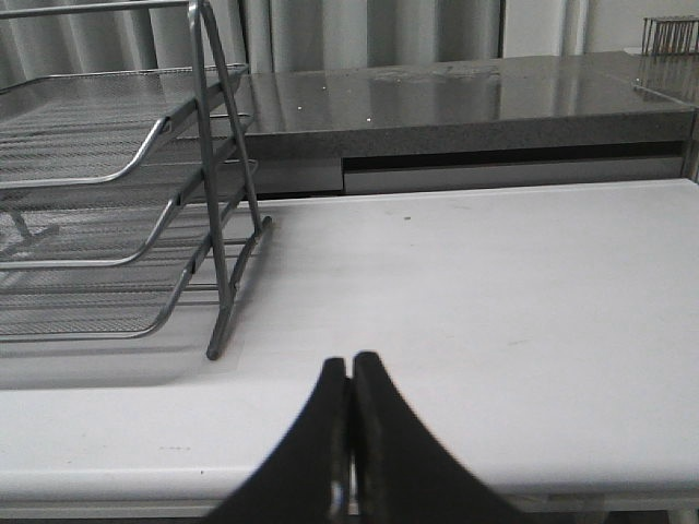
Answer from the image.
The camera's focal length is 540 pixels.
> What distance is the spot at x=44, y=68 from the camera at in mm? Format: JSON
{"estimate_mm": 1267}
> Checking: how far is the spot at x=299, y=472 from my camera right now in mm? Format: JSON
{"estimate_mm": 72}
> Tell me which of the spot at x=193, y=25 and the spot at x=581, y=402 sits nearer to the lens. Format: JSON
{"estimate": "spot at x=581, y=402"}
